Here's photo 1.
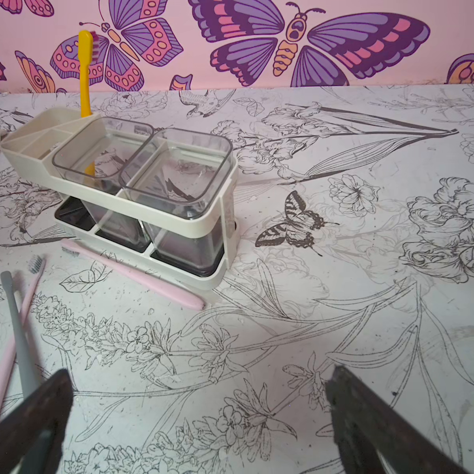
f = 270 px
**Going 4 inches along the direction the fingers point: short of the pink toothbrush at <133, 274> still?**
yes

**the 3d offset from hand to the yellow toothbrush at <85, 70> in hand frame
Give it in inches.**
left: 4.2 inches, up: 4.1 inches, forward: 8.6 inches

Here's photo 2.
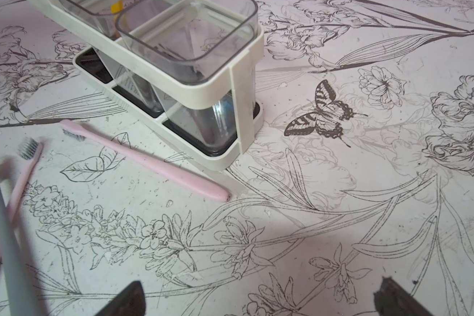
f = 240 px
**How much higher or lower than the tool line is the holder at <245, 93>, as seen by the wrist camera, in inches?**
up: 1.8 inches

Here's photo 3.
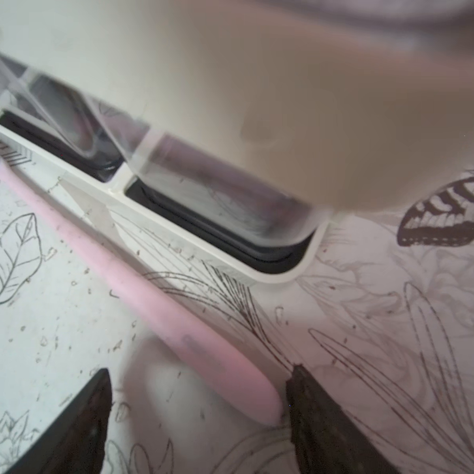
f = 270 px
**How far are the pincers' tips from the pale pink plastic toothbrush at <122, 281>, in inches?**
about 2.0 inches

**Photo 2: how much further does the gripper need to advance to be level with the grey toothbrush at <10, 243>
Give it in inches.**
about 3.0 inches

